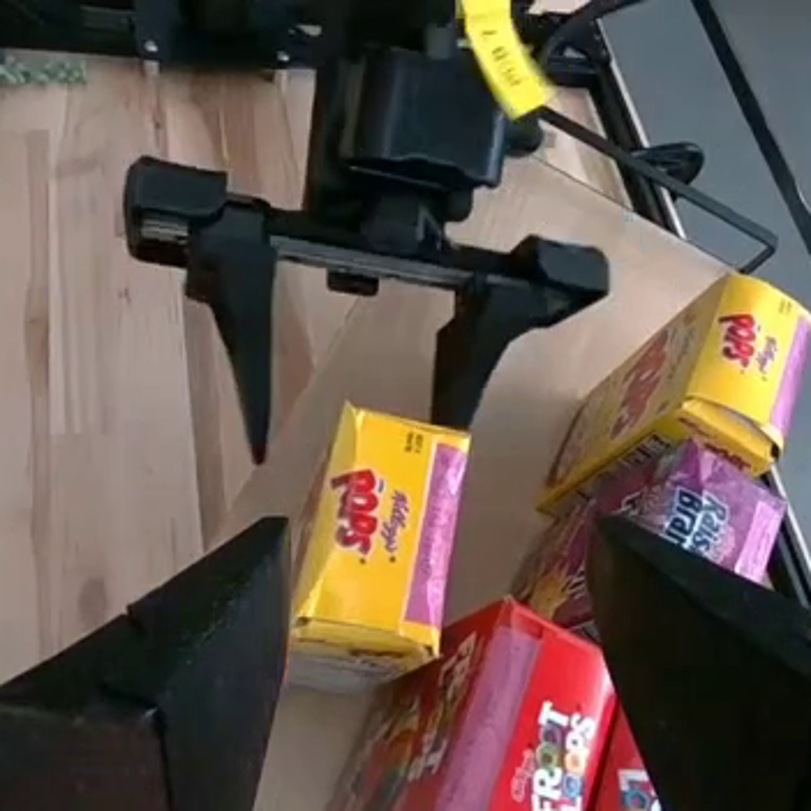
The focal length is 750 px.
Gripper direction (vertical, image) to get away from the red cereal box near (622, 795): up.
In camera directions, the red cereal box near (622, 795) must be moved to the yellow box near (375, 539) by 7 cm to the left, 7 cm up and 2 cm forward.
